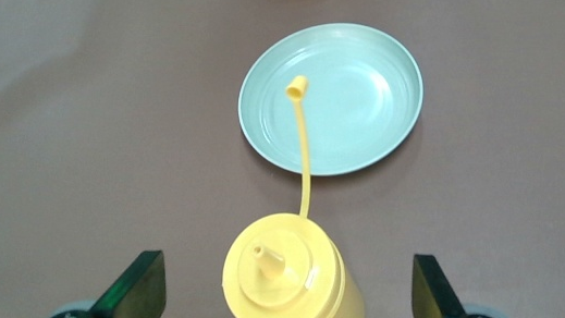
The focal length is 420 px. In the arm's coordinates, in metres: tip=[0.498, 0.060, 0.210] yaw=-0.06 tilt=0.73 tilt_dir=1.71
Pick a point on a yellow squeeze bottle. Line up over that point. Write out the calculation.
Yellow squeeze bottle: pixel (292, 293)
Spot straight below the gripper: (317, 291)
Gap right in the picture ≈ -0.011 m
Gap up in the picture ≈ -0.002 m
Picture right, in the arm's axes = (cos(yaw), sin(yaw)) = (cos(-0.06), sin(-0.06)) = (0.998, -0.060)
Picture up, in the arm's axes = (-sin(yaw), cos(yaw)) = (0.060, 0.998)
Move = gap right × picture right + gap up × picture up = -0.011 × (0.998, -0.060) + (-0.002) × (0.060, 0.998) = (-0.011, -0.001) m
Goal = tip + move = (0.498, 0.060) + (-0.011, -0.001) = (0.487, 0.059) m
Distance to move = √((-0.011)² + (-0.001)²) = 0.011 m
Lined up already (within 0.02 m)? 0.011 < 0.02, so yes
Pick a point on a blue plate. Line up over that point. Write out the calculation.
Blue plate: pixel (363, 102)
Spot straight below the gripper: (317, 291)
Gap right in the picture ≈ 0.022 m
Gap up in the picture ≈ 0.222 m
Picture right, in the arm's axes = (cos(yaw), sin(yaw)) = (cos(-0.06), sin(-0.06)) = (0.998, -0.060)
Picture up, in the arm's axes = (-sin(yaw), cos(yaw)) = (0.060, 0.998)
Move = gap right × picture right + gap up × picture up = 0.022 × (0.998, -0.060) + 0.222 × (0.060, 0.998) = (0.035, 0.220) m
Goal = tip + move = (0.498, 0.060) + (0.035, 0.220) = (0.533, 0.280) m
Distance to move = √(0.035² + 0.220²) = 0.223 m
Lined up already (within 0.02 m)? 0.223 ≥ 0.02, so no
